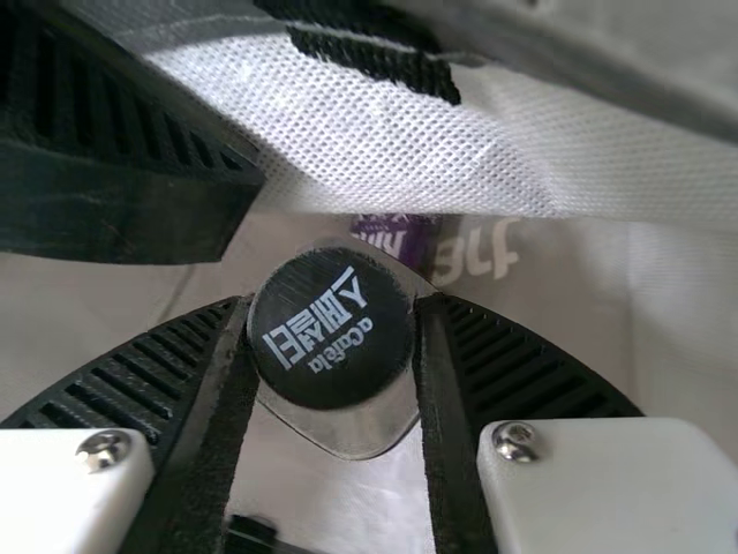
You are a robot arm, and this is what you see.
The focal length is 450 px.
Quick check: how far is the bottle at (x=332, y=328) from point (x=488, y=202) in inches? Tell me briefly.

Straight line: 1.6 in.

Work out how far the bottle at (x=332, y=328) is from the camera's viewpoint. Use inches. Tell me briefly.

Depth: 3.8 in.

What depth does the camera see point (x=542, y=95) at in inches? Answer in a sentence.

It's roughly 2.4 in from the lens.

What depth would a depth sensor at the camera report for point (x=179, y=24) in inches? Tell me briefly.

About 2.7 in from the camera.

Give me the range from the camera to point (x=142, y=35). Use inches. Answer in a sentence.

It's roughly 2.8 in from the lens.

